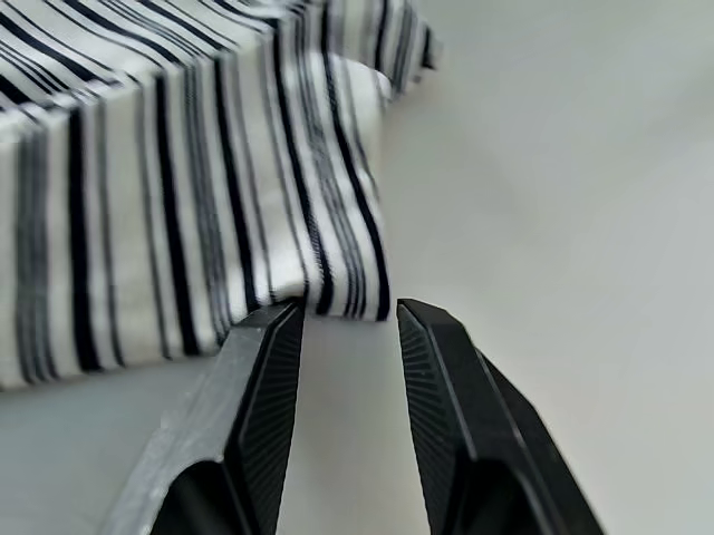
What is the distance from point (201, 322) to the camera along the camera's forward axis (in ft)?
0.30

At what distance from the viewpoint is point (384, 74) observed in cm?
11.9

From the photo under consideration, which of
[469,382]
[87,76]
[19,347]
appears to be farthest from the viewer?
[87,76]

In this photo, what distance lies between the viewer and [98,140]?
0.10 metres

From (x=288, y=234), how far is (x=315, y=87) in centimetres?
5.5

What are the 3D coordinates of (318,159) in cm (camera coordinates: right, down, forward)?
(-1.2, -4.1, 10.8)

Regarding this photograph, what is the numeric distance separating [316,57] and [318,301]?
0.09 metres

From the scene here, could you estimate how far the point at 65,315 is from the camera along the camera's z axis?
85mm

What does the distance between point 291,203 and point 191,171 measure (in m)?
0.03

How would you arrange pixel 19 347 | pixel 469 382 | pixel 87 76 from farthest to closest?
1. pixel 87 76
2. pixel 19 347
3. pixel 469 382

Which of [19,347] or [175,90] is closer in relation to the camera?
[19,347]

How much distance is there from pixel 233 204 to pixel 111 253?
0.03m

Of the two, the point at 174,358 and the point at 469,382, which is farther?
the point at 174,358

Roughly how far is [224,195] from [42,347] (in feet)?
0.20

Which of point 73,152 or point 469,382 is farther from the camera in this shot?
point 73,152

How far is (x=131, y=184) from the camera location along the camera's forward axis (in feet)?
0.31

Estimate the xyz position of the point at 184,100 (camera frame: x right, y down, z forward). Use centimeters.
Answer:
(-5.3, -5.8, 10.5)

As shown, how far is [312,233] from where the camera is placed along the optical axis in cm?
9.8

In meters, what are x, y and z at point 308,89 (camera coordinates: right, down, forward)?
(-0.016, -0.067, 0.114)

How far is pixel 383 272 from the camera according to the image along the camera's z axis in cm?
9.7

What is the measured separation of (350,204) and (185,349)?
6.2cm

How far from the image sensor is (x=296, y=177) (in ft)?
0.35

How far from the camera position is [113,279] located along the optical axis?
0.09 meters
